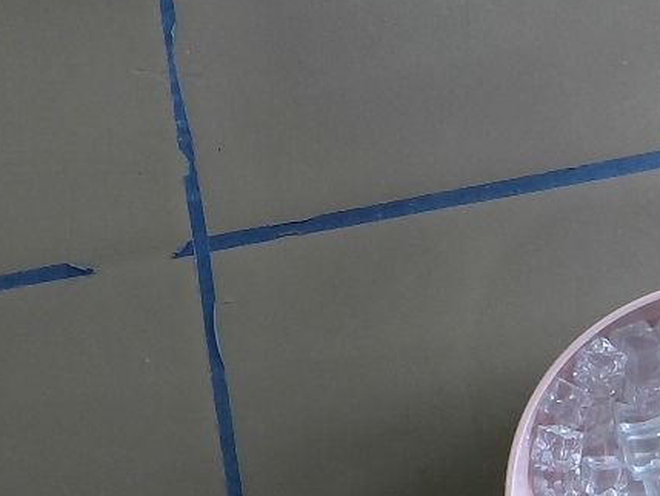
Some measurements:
the spot at pixel (385,87) range from camera	17 inches.
measured depth of the spot at pixel (331,42)	17 inches.
line length the spot at pixel (286,14) to the spot at pixel (280,97)	2 inches.
depth to the spot at pixel (142,401)	18 inches.
measured distance the spot at pixel (385,87) to the spot at pixel (348,470)	9 inches.
distance from camera to the spot at pixel (348,470)	17 inches.
the spot at pixel (280,97) depth from viewpoint	18 inches.
